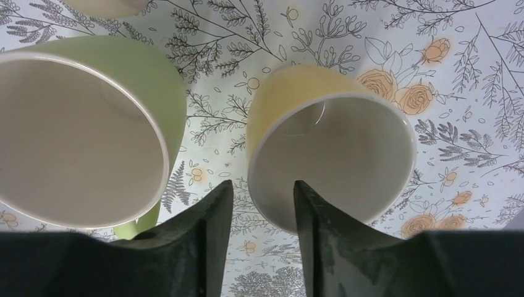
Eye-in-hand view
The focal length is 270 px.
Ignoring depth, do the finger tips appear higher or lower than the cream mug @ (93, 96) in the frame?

In the frame, the finger tips appear lower than the cream mug @ (93, 96).

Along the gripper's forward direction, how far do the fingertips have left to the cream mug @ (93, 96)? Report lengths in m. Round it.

Estimated 0.06 m.

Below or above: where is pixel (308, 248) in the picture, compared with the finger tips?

In the picture, pixel (308, 248) is below the finger tips.

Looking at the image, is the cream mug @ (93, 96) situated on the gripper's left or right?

Pretty sure it's left.

